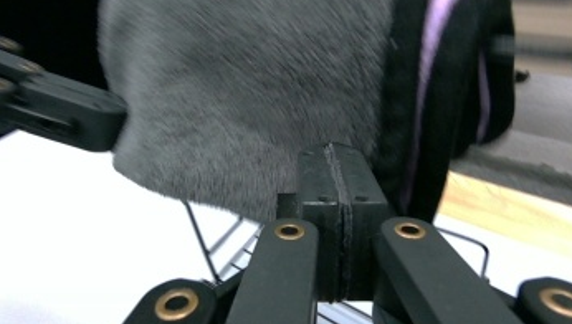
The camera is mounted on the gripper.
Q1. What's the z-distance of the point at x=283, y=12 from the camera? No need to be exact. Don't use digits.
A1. Five inches.

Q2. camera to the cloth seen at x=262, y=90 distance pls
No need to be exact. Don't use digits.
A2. Five inches.

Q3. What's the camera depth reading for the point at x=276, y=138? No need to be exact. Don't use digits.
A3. Six inches.

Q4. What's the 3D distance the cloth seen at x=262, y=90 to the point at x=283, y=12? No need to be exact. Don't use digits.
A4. One inch.

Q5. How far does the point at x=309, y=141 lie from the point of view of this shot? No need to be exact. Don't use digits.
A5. Five inches.

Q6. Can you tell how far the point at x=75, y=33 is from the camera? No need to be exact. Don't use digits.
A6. Fifty-five inches.

